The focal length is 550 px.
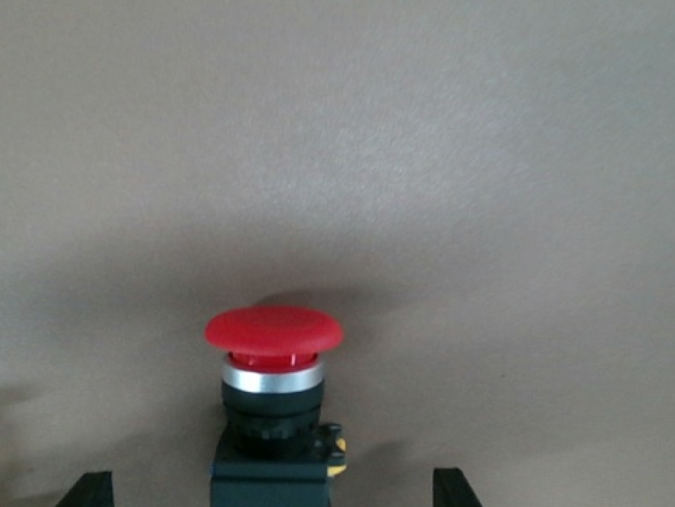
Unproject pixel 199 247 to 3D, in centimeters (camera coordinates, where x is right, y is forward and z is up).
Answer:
(-4.3, 16.9, 0.2)

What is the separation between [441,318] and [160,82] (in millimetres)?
114

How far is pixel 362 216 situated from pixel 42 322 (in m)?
0.107

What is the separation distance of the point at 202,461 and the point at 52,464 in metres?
0.049

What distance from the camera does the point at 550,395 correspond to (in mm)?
178

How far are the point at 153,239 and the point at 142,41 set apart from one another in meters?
0.060

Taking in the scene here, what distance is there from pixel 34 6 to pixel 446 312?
15.7cm

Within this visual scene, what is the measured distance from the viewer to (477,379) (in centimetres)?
17.7

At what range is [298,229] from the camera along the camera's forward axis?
0.171 meters

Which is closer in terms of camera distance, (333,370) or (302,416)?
(302,416)

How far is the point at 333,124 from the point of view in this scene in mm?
169

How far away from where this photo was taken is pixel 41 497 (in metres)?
0.171

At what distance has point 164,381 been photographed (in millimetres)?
171

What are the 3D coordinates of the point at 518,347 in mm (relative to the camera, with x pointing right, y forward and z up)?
(58, 177, -31)

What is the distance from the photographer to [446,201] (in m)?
0.173

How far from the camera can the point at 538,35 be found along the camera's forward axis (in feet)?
0.562

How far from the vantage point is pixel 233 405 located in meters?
0.153

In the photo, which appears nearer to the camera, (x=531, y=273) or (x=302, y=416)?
(x=302, y=416)

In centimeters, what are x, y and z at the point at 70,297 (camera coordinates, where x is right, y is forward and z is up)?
(-8.5, 16.7, -1.4)

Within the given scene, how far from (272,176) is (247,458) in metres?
0.085
